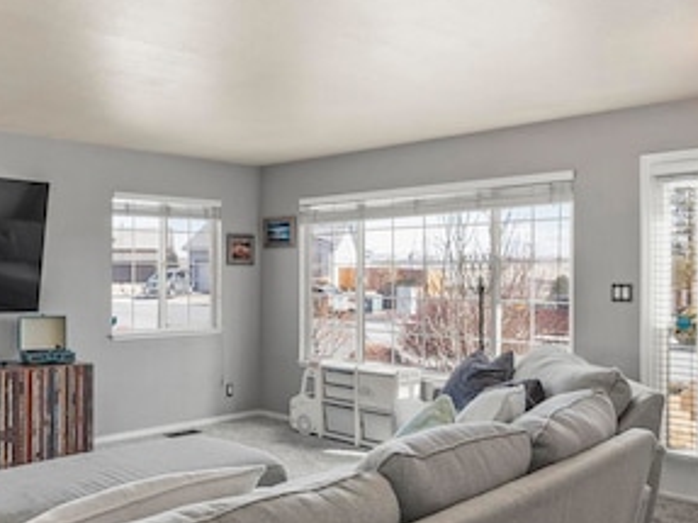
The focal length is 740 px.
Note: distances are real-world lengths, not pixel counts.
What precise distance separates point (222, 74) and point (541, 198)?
2463 mm

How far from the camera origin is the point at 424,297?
19.0ft

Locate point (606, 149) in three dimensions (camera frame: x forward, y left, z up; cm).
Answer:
(492, -151, 68)

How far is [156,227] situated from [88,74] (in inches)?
99.1

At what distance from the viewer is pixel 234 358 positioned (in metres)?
6.51

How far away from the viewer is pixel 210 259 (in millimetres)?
6359

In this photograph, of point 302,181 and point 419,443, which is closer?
point 419,443

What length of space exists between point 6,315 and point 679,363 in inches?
167

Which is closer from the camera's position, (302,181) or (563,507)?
(563,507)

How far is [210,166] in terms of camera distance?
20.6 feet

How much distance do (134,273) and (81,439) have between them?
1.52m

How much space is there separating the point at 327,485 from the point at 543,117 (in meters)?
3.84

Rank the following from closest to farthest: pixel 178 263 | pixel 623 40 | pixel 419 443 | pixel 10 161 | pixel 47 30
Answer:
pixel 419 443
pixel 47 30
pixel 623 40
pixel 10 161
pixel 178 263

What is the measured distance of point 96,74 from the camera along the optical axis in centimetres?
349

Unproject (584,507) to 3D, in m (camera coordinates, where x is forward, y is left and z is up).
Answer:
(2.30, -0.65, -0.71)

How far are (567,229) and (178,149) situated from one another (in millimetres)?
2850

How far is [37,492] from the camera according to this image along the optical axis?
2.44m

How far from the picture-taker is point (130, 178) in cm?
563

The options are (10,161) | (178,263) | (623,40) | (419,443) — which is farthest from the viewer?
(178,263)

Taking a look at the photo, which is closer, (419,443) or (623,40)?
(419,443)

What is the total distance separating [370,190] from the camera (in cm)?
596

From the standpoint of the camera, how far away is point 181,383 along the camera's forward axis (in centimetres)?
600

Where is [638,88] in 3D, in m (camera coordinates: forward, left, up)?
(4.32, -1.48, 0.92)
